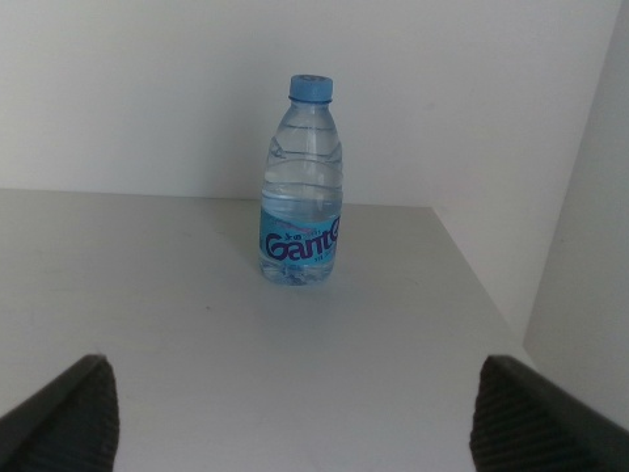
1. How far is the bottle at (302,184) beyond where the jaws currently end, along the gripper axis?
The bottle at (302,184) is 14.0 inches ahead.
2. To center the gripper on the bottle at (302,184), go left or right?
For the bottle at (302,184), it's right.
